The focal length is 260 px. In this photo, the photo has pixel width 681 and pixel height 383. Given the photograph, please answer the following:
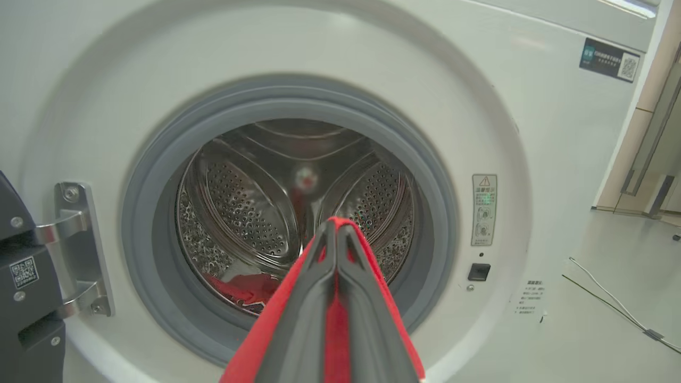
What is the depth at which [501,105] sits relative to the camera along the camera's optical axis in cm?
20.5

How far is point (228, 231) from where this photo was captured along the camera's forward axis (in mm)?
601

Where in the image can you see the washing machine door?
(21,277)

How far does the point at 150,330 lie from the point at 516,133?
1.282ft

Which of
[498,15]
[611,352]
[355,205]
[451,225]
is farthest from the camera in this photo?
[611,352]

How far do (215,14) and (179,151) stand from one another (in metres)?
0.104

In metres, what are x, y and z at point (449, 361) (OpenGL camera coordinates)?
(0.131, -0.186, -0.306)

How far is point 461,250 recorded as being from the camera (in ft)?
0.870

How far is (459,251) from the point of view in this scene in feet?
0.871

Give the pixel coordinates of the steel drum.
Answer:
(245, 206)

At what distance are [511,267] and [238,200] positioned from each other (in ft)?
1.740

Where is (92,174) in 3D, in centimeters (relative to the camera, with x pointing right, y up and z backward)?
(-20.2, 2.7, -20.3)

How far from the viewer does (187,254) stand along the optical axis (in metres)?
0.317

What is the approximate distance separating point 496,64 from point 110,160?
309mm

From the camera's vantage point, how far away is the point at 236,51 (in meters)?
0.187

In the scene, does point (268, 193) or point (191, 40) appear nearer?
point (191, 40)

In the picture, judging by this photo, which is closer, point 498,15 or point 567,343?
point 498,15

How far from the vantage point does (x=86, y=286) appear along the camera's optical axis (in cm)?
22.4

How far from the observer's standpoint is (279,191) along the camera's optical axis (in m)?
0.595
